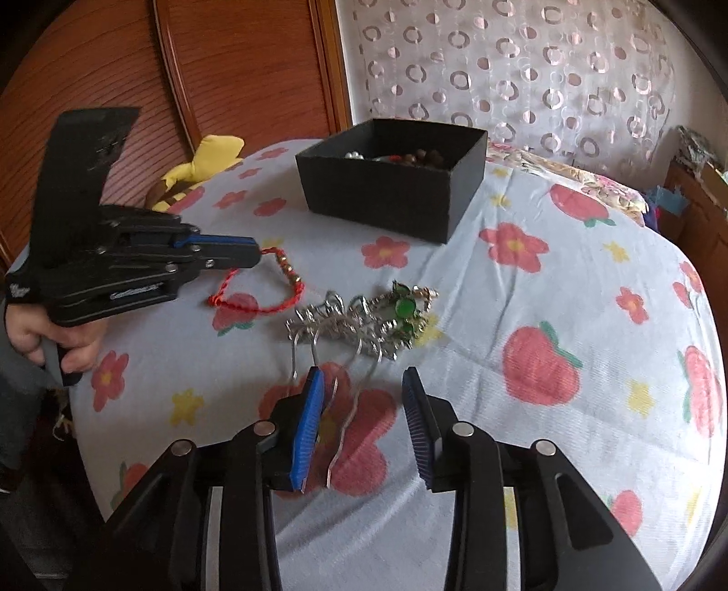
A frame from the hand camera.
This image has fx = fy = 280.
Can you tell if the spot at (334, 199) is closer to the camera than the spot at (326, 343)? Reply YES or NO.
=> NO
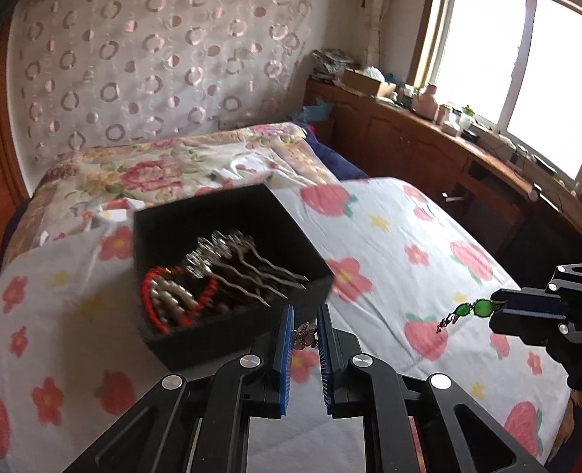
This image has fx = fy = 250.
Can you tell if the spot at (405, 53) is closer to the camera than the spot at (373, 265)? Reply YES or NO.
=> NO
